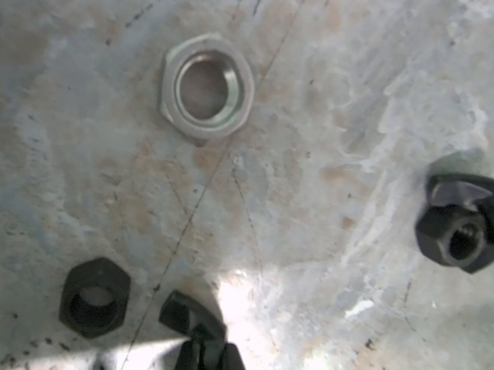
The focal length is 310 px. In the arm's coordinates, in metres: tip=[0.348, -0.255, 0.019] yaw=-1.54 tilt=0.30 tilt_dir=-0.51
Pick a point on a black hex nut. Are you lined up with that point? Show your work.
Black hex nut: pixel (95, 296)
Spot straight below the gripper: (197, 332)
Gap right in the image ≈ -0.030 m
Gap up in the image ≈ 0.019 m
Image right, in the arm's axes = (cos(yaw), sin(yaw)) = (cos(-1.54), sin(-1.54)) = (0.031, -1.000)
Image up, in the arm's axes = (-sin(yaw), cos(yaw)) = (1.000, 0.031)
Move = gap right * image right + gap up * image up = -0.030 * (0.031, -1.000) + 0.019 * (1.000, 0.031) = (0.018, 0.031) m
Target = tip + move = (0.348, -0.255) + (0.018, 0.031) = (0.366, -0.224) m
Distance to move = sqrt(0.018^2 + 0.031^2) = 0.036 m
Lined up (within 0.02 m)? 0.036 >= 0.02, so no
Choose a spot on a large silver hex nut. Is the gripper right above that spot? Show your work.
Large silver hex nut: pixel (206, 102)
Spot straight below the gripper: (197, 332)
Gap right in the image ≈ 0.003 m
Gap up in the image ≈ 0.071 m
Image right, in the arm's axes = (cos(yaw), sin(yaw)) = (cos(-1.54), sin(-1.54)) = (0.031, -1.000)
Image up, in the arm's axes = (-sin(yaw), cos(yaw)) = (1.000, 0.031)
Move = gap right * image right + gap up * image up = 0.003 * (0.031, -1.000) + 0.071 * (1.000, 0.031) = (0.071, -0.001) m
Target = tip + move = (0.348, -0.255) + (0.071, -0.001) = (0.419, -0.256) m
Distance to move = sqrt(0.071^2 + (-0.001)^2) = 0.071 m
Lined up (within 0.02 m)? 0.071 >= 0.02, so no
